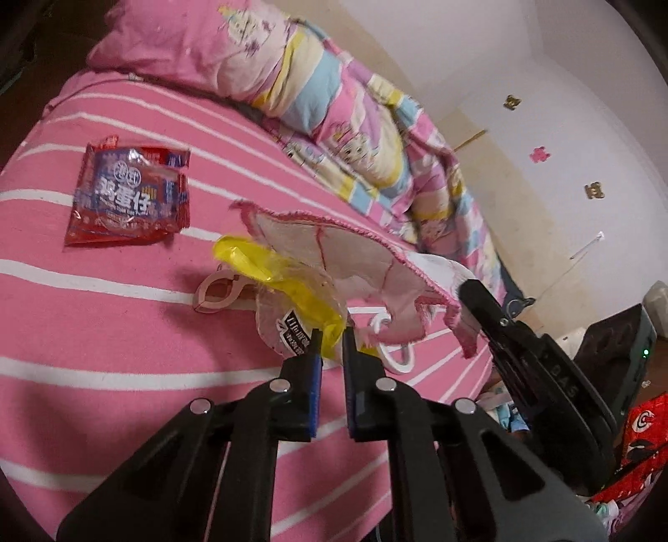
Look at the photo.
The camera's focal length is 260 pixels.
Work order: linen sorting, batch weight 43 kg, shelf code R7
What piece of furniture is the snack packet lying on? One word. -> Bed
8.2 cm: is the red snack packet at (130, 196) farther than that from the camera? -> yes
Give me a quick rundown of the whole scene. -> Two grippers reach in over a pink sheet with white stripes, with a red and blue snack packet on the left and a yellow and clear plastic wrapper near the jaw tips. A sheer white cloth with pink trim is by the right-hand gripper. A pastel cartoon-print quilt is bunched up behind, and a pale wall has small decorations on it.
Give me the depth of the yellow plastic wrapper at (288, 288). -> 13.6 cm
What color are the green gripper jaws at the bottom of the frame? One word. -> Black
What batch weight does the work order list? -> The work order lists a batch weight of 43 kg.
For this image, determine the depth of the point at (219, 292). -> 20.4 cm
